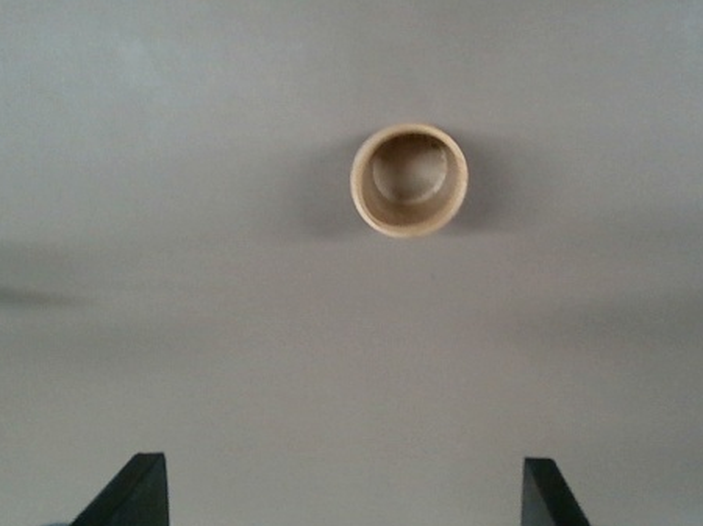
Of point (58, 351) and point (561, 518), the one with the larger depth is point (58, 351).
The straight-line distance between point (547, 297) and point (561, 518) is 46.5cm.
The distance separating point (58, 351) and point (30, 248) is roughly 10.8cm.
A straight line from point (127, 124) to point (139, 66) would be 5.3cm long.
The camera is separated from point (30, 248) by 60.5cm.
